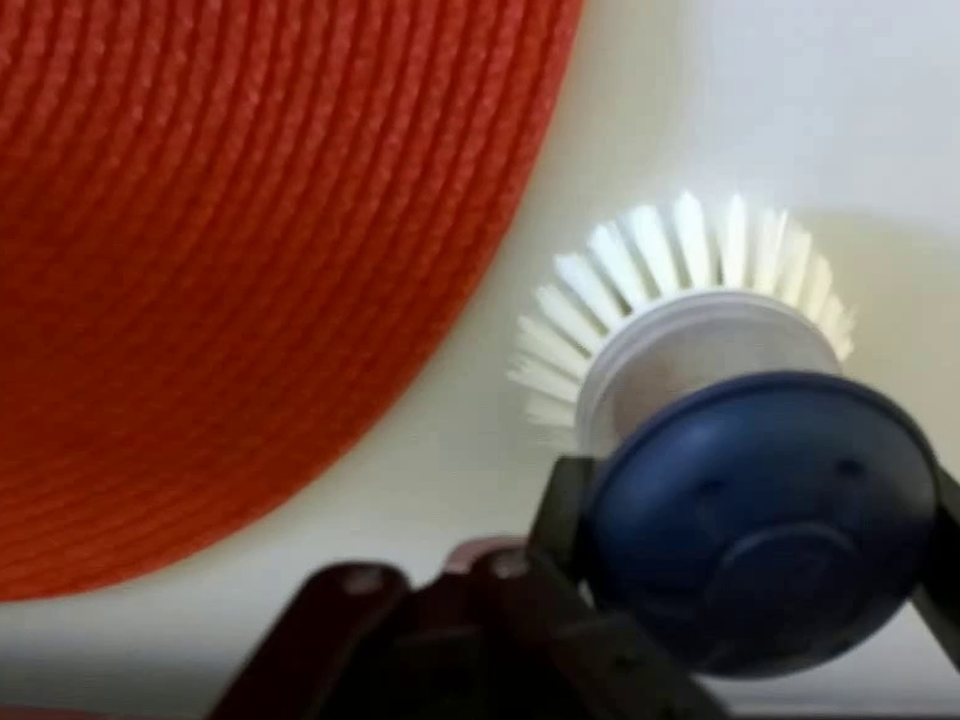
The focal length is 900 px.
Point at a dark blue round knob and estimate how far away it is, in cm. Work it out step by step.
Pixel: (759, 511)
Edge pixels: (584, 523), (932, 523)
Span in pixels = 932 - 584 = 348 px
Physical span ≈ 5.3 cm
Depth = focal length * physical span / span in pixels = 900 * 5.3 / 348 = 13.7 cm
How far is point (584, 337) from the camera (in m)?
0.182
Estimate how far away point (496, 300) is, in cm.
19.4
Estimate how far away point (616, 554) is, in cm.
13.6
